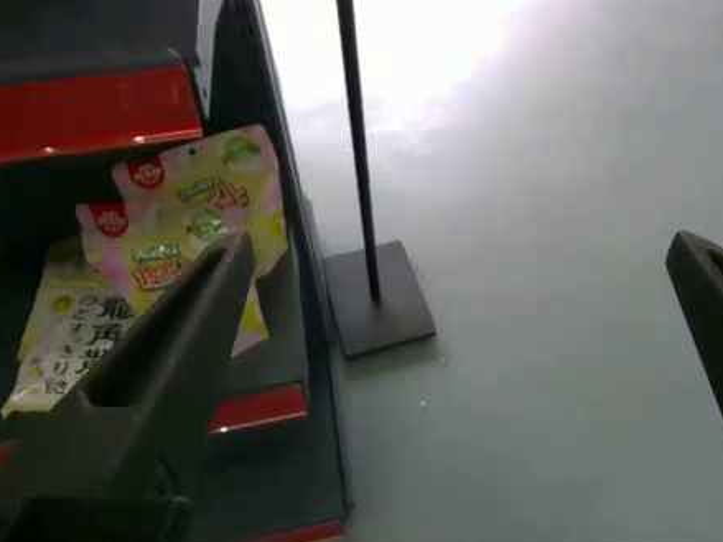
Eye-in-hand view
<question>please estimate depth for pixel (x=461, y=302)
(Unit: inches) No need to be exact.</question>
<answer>50</answer>
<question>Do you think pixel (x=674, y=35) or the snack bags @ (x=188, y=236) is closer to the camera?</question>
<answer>snack bags @ (x=188, y=236)</answer>
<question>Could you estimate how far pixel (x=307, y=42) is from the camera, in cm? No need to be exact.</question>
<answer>187</answer>
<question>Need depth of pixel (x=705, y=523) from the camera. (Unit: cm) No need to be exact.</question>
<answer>96</answer>
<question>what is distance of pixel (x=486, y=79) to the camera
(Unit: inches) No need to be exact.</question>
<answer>67</answer>
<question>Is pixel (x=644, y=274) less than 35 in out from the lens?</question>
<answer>no</answer>
